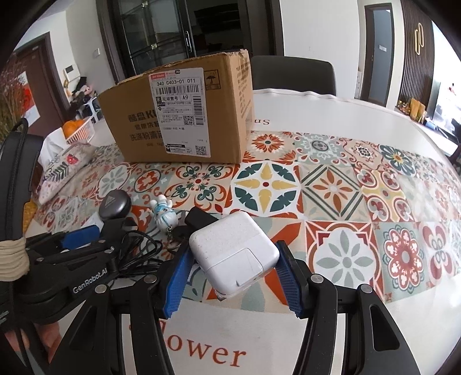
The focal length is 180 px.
Of the pair the white charger block at 233,251 and the patterned tablecloth at 360,202, the one farther out is the patterned tablecloth.
The width of the white charger block at 233,251 is 0.04 m.
Along the camera's viewing axis, the dark chair at 292,75 is 0.57 m out.
